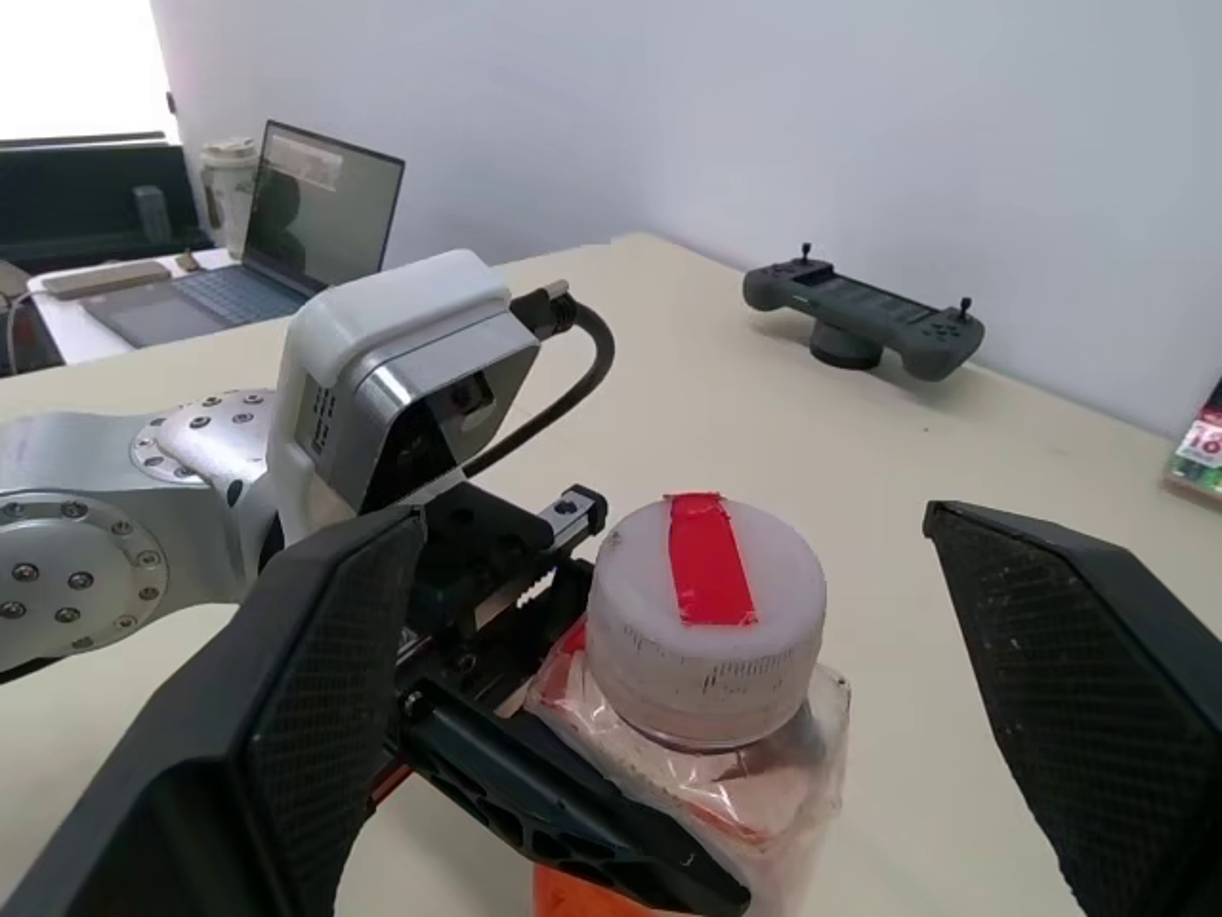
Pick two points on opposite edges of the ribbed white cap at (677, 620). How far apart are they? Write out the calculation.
Actual size ≈ 3.8 cm
Opposite edges: (589, 610), (822, 638)
Size in the image = √((822 - 589)² + (638 - 610)²) = 235 px
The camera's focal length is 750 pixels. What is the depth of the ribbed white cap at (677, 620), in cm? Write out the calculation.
Distance = focal length × actual size / size in the image = 750 × 3.8 / 235 = 12.1 cm
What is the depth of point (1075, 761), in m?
0.072
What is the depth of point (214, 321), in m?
0.977
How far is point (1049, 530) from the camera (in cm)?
8.2
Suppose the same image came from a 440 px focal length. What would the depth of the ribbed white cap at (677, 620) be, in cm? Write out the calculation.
Distance = focal length × actual size / size in the image = 440 × 3.8 / 235 = 7.1 cm
